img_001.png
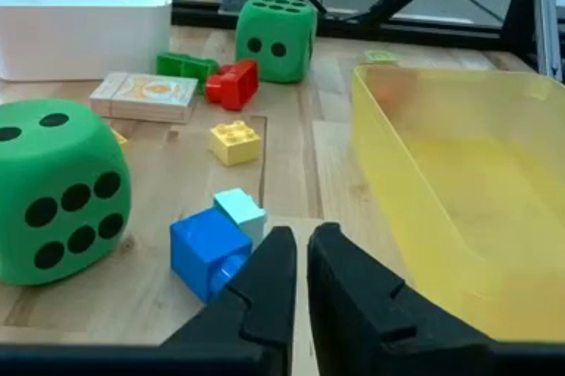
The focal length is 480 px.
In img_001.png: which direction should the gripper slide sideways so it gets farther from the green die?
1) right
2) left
1
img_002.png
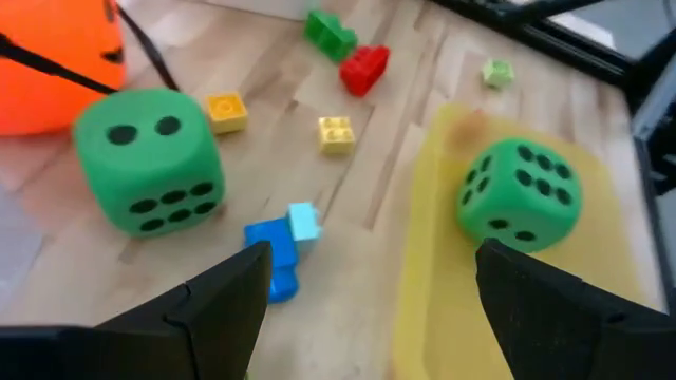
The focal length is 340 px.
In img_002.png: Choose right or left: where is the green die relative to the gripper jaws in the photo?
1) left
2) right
1
